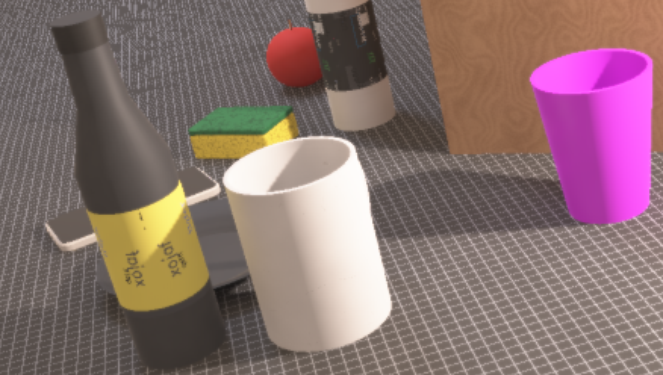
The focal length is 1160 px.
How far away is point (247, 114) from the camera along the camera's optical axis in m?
1.109

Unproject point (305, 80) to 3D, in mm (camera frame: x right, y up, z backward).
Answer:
(-27, 111, -1222)

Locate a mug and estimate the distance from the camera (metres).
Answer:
(309, 242), 0.720 metres

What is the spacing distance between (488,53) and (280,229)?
30.0 centimetres

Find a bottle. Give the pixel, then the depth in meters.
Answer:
(341,14), 1.048 meters

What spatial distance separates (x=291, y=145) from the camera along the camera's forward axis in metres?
0.782

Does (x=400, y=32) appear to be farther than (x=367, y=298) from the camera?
Yes

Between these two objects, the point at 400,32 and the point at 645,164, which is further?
the point at 400,32

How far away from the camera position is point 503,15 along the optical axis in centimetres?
91.4

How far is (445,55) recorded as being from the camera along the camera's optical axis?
95.3cm

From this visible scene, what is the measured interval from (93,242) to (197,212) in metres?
0.096

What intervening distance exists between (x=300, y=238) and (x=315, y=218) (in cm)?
1.6

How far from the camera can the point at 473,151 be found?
0.984m

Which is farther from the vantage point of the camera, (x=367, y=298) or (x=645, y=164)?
(x=645, y=164)

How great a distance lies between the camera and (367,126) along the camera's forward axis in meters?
1.091

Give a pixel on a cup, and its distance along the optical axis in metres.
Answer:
(598, 130), 0.779 metres

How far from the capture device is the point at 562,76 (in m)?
0.839

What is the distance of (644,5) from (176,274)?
0.398 meters

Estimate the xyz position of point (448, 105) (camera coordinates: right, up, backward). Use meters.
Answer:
(0.098, 0.069, -0.973)

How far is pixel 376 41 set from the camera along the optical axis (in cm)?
107.4
